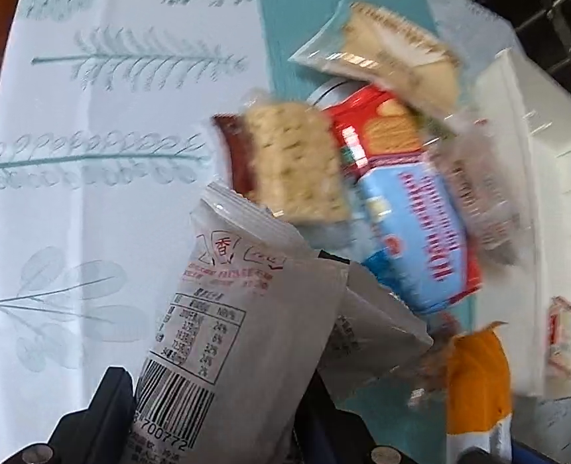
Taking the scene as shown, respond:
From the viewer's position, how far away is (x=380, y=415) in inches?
11.35

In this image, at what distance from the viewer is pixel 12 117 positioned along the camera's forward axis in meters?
0.228

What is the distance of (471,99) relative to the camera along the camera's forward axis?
376 mm

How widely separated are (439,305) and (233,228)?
216 mm

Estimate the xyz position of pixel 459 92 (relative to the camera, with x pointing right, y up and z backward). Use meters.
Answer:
(0.156, 0.123, -0.321)

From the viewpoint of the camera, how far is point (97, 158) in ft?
0.809

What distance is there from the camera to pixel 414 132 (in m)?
0.284

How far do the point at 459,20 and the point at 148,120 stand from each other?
1.460 ft

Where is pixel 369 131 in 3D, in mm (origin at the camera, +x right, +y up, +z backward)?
(62, 72, -283)

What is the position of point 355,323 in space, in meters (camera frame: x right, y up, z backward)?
(0.021, -0.027, -0.119)

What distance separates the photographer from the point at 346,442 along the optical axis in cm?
8.1

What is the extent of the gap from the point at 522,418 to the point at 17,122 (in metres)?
0.543

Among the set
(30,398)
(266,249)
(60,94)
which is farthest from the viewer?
(60,94)

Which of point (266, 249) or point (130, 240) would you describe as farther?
point (130, 240)

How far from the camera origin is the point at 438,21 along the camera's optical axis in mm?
441

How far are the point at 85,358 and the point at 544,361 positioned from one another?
0.323 metres

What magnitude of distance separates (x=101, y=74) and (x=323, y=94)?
17.8cm

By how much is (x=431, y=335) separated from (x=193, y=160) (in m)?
0.221

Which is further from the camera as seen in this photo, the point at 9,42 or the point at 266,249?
the point at 9,42

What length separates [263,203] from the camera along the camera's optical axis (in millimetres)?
256

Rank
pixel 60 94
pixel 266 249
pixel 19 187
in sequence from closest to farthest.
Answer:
pixel 266 249
pixel 19 187
pixel 60 94

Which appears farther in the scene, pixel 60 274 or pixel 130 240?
pixel 130 240

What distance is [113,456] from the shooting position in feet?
0.257
